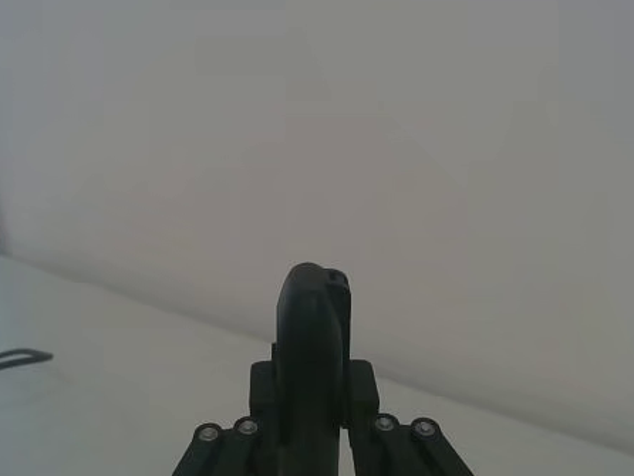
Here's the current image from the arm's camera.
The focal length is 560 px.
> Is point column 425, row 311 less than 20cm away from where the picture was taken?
no
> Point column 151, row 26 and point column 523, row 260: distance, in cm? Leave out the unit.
36.6
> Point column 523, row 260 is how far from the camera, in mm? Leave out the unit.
393
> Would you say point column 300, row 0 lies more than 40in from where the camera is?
no
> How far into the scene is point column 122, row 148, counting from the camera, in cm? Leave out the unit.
55.2
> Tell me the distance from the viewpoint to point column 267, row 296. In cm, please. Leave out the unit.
51.5
